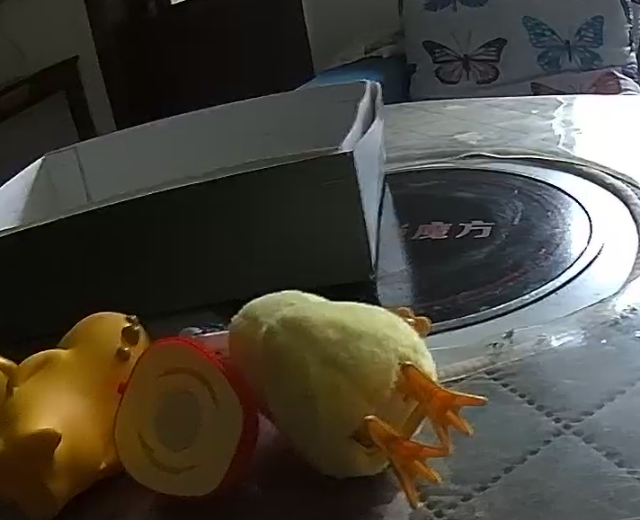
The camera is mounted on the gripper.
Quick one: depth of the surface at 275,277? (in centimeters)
Depth: 37.1 centimeters.
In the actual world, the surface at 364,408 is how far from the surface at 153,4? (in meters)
roughly 2.559 meters
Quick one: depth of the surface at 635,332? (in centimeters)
About 26.3 centimeters from the camera.
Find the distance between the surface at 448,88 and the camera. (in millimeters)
Maybe 1574 millimeters.
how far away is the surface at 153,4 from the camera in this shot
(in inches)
I'd say 95.6 inches.
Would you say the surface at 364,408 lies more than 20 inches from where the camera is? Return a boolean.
false
